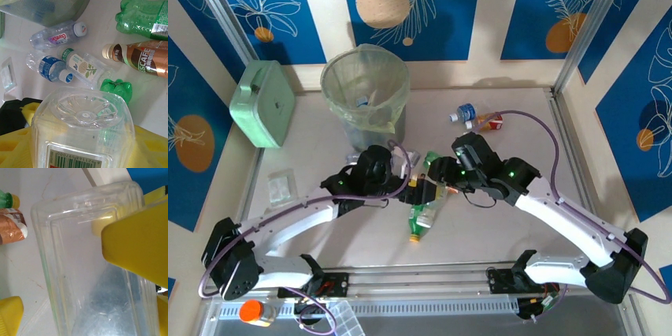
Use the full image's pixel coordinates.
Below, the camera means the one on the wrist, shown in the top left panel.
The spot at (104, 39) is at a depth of 13.0 inches.
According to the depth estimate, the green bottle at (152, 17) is 8.7 inches from the camera.
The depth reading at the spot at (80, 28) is 12.6 inches.
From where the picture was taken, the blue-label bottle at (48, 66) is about 13.6 inches away.
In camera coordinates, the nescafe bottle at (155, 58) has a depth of 8.6 inches.
